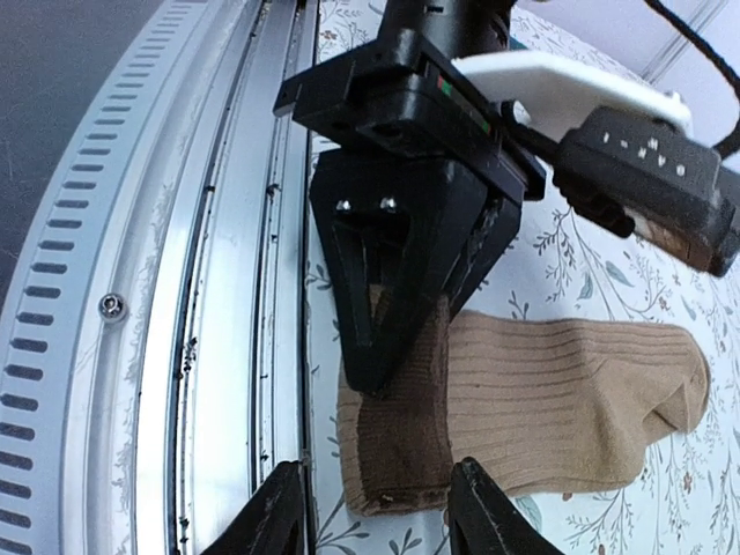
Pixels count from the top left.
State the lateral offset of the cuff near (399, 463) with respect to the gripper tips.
0.7 cm right
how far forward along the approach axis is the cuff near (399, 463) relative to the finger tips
1.5 cm
